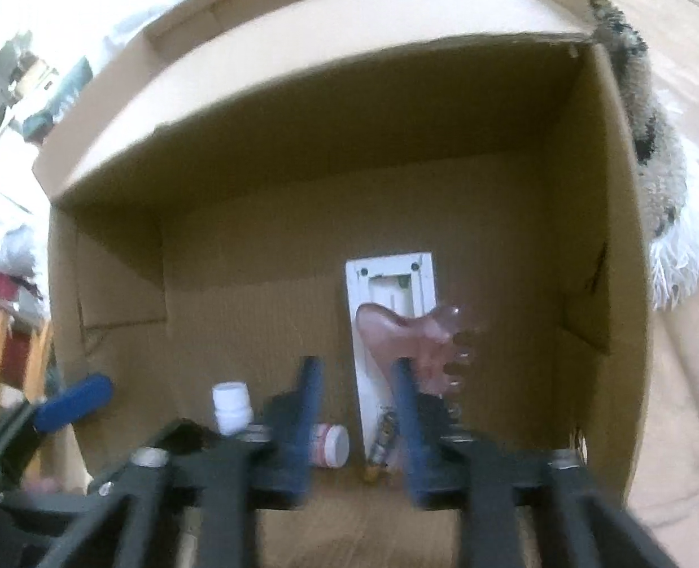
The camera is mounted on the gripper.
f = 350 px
How do the spot at <381, 546> and the spot at <488, 214> compare, which is closer to the camera?
the spot at <381, 546>
How do the spot at <221, 319> and the spot at <495, 164> compare, which is closer to the camera?
the spot at <495, 164>
How do the spot at <540, 4> and the spot at <157, 120> compare, which is closer to the camera?
the spot at <540, 4>
